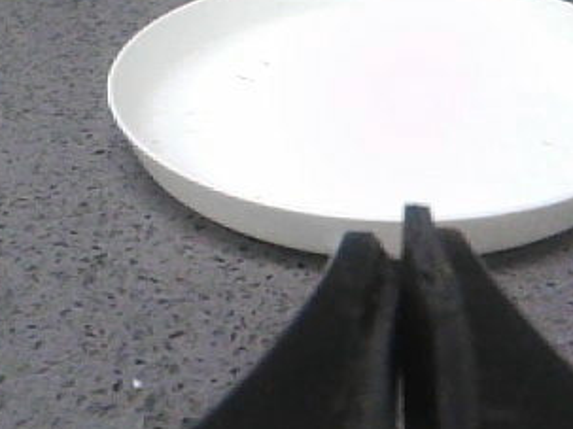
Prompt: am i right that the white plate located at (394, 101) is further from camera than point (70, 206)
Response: yes

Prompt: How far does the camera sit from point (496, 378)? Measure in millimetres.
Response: 83

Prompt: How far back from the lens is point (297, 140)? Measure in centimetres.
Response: 30.1

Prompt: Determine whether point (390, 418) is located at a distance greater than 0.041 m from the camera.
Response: yes

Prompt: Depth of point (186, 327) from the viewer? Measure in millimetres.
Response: 231

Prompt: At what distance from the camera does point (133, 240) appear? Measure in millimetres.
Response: 261

